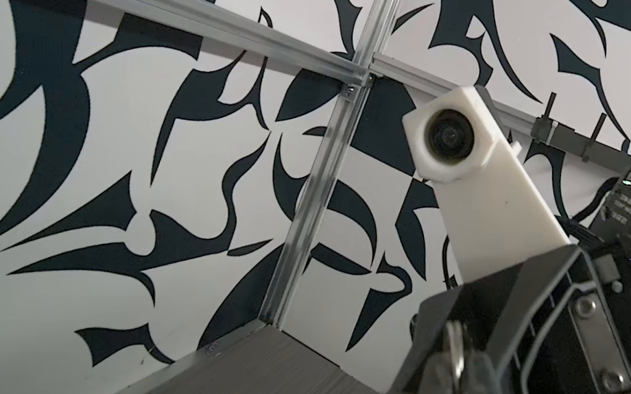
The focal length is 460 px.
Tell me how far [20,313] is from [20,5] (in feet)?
0.85

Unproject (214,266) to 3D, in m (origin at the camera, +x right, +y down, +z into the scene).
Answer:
(-0.128, 0.084, 0.735)

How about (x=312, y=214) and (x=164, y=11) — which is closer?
(x=164, y=11)

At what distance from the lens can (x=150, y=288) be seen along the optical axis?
0.65 m

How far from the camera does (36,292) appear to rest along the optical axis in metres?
0.52

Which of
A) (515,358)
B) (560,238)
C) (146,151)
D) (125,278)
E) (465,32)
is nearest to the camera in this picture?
(515,358)

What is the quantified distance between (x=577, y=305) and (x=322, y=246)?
734 millimetres

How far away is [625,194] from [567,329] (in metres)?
0.12

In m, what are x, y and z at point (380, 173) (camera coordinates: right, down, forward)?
(0.115, -0.039, 0.806)

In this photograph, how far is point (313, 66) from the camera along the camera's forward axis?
0.66 meters

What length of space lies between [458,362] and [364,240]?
74.4 cm

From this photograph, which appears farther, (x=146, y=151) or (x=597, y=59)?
(x=597, y=59)

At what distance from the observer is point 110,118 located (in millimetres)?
497

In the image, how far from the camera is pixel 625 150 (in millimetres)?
598

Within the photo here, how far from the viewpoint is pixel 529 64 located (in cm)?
66.1

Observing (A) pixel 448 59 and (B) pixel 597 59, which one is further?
(A) pixel 448 59

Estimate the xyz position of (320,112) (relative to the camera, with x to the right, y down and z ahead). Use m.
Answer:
(0.013, -0.133, 0.785)

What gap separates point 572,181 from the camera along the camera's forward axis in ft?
2.11

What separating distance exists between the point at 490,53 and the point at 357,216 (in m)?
0.35

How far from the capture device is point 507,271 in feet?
0.56

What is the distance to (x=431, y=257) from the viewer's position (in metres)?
0.77

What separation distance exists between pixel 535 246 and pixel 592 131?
1.876 ft

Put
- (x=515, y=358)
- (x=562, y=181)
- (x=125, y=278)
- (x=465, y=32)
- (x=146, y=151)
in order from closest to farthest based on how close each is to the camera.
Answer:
(x=515, y=358) < (x=146, y=151) < (x=125, y=278) < (x=562, y=181) < (x=465, y=32)
